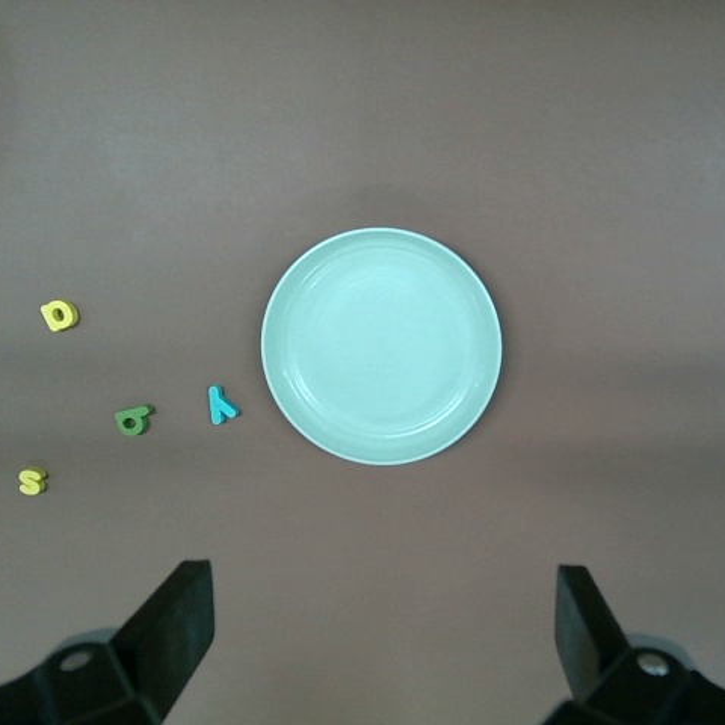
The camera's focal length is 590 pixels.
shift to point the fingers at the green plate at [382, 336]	Left by 2 centimeters and up by 4 centimeters.
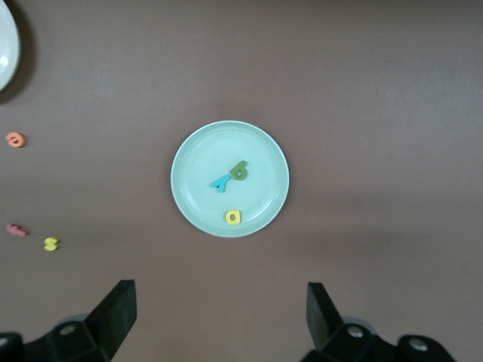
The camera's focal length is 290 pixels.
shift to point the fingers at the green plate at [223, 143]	Left by 2 centimeters and up by 9 centimeters.
